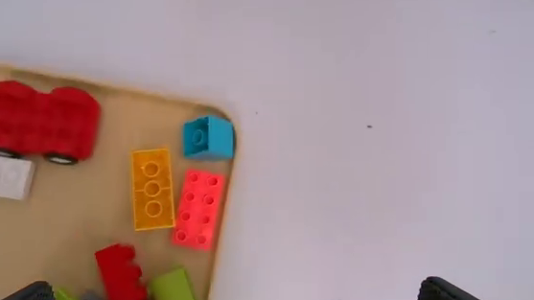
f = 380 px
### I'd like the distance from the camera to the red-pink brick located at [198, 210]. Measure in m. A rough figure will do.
0.31

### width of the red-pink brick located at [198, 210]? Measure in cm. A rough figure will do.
3

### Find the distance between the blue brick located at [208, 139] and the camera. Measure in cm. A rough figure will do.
30

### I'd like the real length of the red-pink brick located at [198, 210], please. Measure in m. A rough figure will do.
0.06

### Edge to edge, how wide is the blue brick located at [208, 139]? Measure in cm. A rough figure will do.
4

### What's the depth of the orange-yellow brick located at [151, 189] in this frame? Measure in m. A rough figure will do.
0.30

